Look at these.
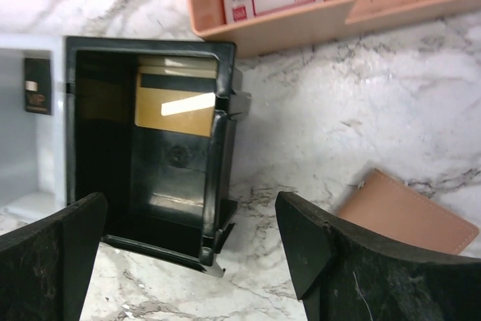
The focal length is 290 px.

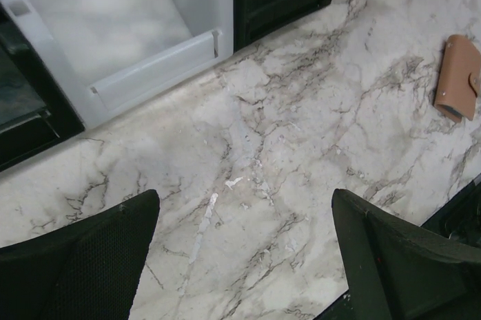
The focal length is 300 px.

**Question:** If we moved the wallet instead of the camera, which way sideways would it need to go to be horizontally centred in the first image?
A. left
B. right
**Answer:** A

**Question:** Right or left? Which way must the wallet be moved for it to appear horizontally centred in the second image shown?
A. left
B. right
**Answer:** A

